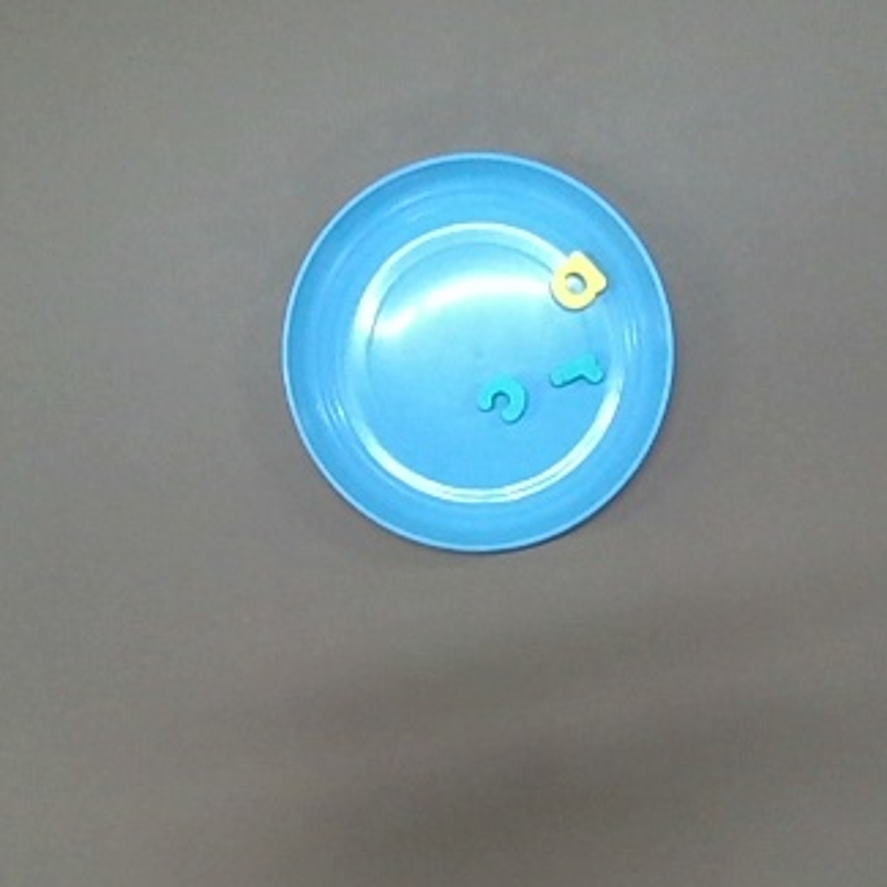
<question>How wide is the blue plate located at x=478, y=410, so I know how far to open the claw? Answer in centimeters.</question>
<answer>19.7 cm</answer>
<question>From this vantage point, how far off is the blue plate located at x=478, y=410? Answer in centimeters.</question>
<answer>55.4 cm</answer>
